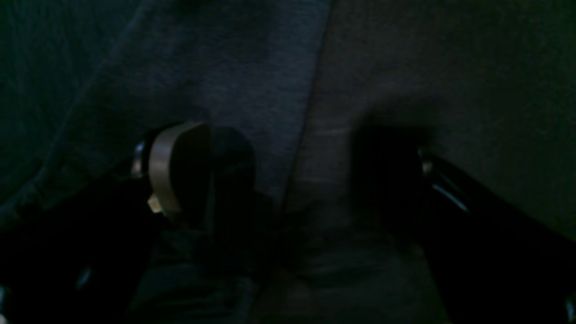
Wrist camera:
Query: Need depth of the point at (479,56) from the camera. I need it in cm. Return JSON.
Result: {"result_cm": 10.4}
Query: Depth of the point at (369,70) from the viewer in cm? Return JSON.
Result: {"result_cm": 9.3}
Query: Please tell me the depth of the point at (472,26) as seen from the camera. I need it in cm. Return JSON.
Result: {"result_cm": 10.1}
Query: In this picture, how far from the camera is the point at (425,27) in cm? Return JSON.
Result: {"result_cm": 10.3}
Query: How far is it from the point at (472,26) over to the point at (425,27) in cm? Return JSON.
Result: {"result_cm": 1.9}
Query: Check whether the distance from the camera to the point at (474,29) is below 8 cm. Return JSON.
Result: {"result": false}
